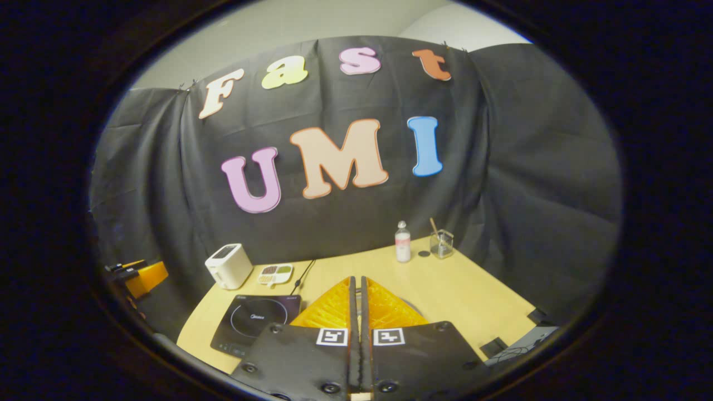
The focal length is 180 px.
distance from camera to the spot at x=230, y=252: 615 millimeters
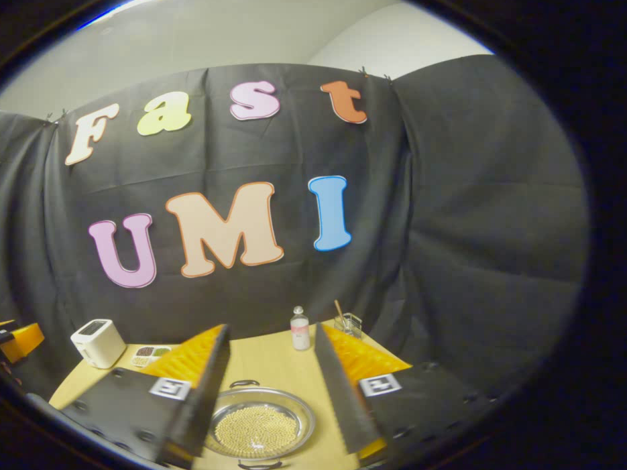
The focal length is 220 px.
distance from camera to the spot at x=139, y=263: 548 millimeters
